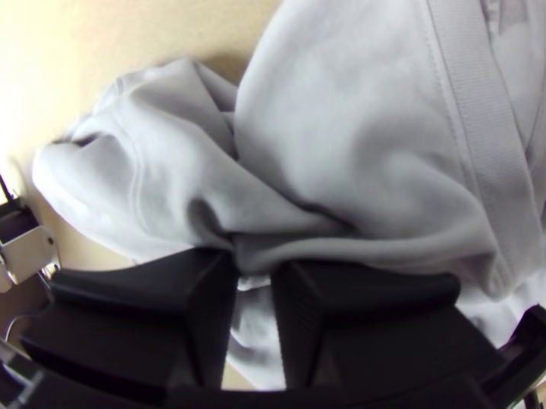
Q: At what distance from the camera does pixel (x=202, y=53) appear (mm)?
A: Looks like 93 mm.
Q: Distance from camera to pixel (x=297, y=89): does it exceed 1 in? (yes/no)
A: Yes.
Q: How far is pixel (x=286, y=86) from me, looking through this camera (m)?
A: 0.074 m, roughly.
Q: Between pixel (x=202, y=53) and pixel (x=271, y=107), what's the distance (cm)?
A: Around 4.6 cm.
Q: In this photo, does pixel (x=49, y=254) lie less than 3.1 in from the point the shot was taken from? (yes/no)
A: No.
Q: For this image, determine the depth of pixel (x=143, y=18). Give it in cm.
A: Maybe 9.0 cm.
